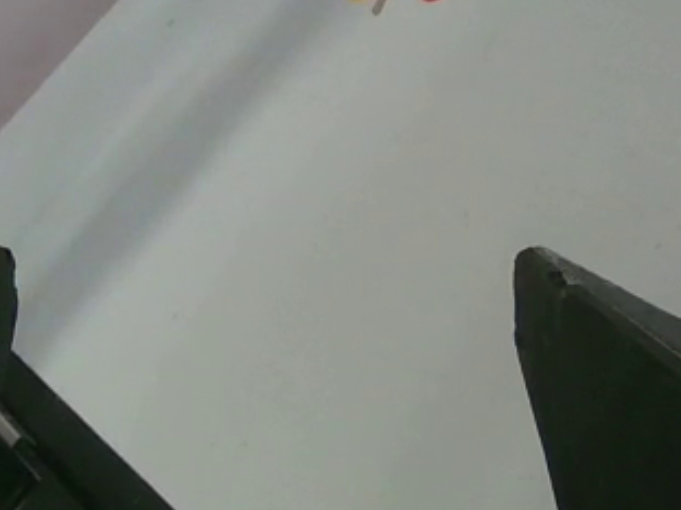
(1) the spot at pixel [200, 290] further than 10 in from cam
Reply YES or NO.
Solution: YES
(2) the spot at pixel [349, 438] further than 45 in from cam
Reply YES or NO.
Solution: NO
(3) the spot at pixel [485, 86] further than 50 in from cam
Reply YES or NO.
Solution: NO
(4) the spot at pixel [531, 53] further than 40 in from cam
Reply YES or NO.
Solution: NO
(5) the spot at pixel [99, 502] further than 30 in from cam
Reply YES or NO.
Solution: NO
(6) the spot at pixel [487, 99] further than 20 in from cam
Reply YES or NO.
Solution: YES
